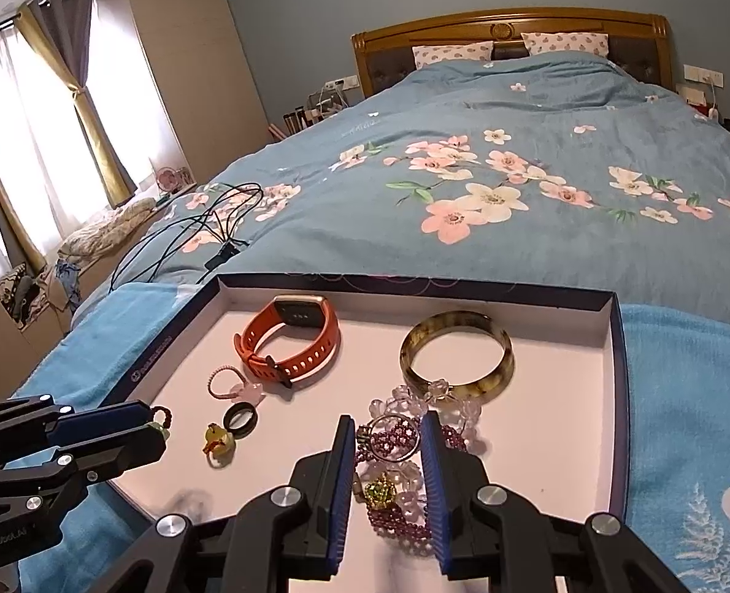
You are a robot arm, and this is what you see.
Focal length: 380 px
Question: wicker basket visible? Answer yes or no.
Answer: No.

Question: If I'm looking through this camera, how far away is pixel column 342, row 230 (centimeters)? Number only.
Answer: 49.0

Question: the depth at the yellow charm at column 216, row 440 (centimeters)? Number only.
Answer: 18.4

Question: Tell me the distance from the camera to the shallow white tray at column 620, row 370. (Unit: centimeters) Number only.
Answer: 13.7

